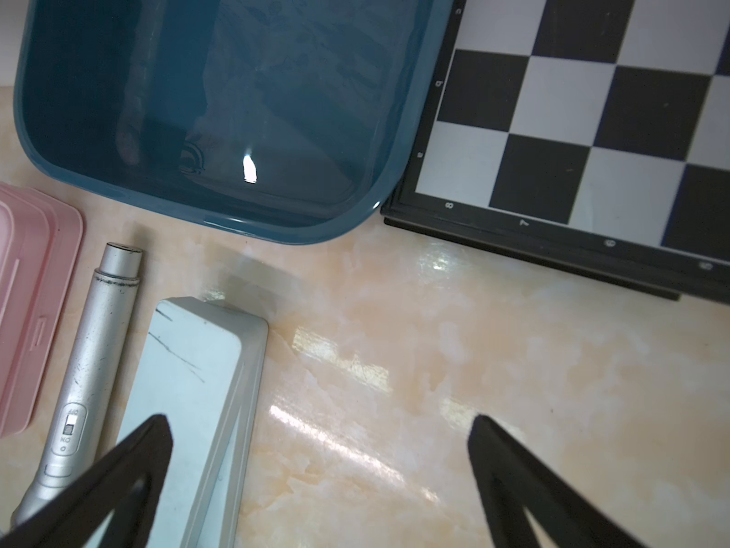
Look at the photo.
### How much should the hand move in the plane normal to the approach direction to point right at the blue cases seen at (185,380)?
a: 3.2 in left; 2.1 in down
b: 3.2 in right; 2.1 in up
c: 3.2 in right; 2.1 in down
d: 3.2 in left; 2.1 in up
a

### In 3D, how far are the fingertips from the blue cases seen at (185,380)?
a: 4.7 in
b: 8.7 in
a

